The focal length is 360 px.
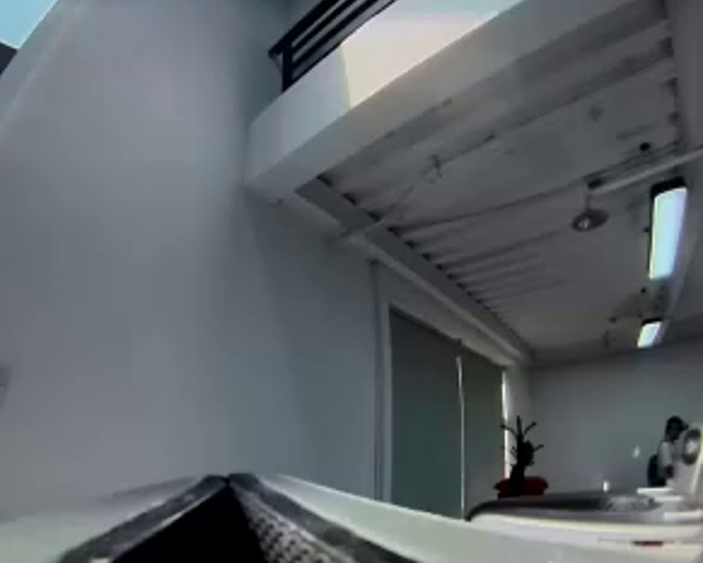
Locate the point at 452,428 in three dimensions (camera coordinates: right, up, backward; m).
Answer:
(0.987, -1.334, -3.355)

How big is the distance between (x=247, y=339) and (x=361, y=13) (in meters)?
1.900

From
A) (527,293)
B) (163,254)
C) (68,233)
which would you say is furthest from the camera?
(527,293)

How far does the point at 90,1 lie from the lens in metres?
1.207

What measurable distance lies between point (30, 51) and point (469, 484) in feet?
14.953

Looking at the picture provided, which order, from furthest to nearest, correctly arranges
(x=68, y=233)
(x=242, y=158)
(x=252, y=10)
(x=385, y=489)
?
(x=252, y=10) → (x=385, y=489) → (x=242, y=158) → (x=68, y=233)

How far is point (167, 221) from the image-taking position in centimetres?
129.1

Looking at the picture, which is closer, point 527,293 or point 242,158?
point 242,158

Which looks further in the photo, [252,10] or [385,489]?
[252,10]

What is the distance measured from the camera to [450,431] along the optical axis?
3.307m

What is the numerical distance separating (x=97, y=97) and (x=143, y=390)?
3.932ft

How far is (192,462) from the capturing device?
1110 mm

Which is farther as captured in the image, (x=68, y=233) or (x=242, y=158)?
(x=242, y=158)

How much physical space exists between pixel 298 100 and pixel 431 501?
9.800 ft

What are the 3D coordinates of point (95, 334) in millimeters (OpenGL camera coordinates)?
(-802, -170, -953)

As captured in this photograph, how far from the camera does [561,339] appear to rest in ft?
15.504

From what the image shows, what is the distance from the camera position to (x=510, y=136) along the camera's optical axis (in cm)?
183.7

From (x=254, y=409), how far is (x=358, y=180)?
1.383m

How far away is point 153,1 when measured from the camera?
153.8 centimetres

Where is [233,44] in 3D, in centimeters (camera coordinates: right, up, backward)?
(-64.0, 149.4, -197.1)

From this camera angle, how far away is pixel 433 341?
339.6cm

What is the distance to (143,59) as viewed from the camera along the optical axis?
138.6 cm

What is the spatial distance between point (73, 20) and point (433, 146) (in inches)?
72.40
